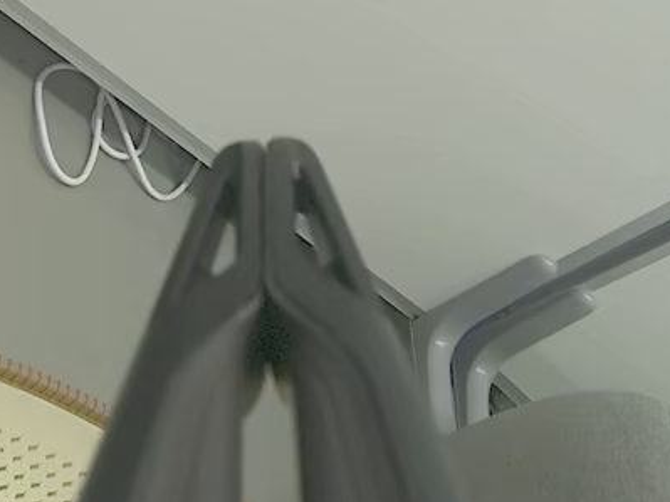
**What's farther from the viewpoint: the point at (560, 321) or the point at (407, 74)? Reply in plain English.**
The farther one is the point at (560, 321).

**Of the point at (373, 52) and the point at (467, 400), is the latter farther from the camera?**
yes

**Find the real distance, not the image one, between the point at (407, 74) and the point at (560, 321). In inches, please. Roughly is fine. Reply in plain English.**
Looks like 16 in.

